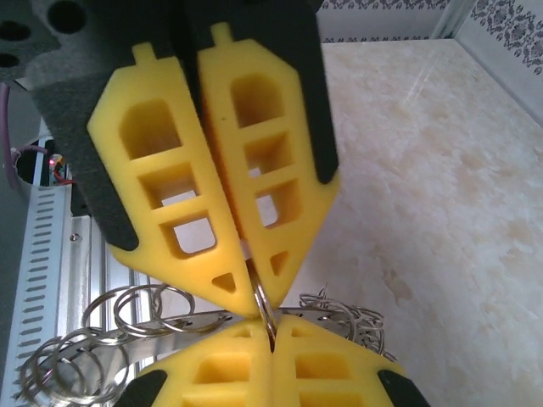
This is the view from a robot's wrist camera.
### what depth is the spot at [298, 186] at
3.0 inches

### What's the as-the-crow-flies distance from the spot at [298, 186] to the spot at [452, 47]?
33.7 inches

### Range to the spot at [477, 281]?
16.2 inches

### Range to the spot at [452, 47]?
29.3 inches

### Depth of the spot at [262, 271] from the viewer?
3.1 inches

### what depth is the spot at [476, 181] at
20.1 inches

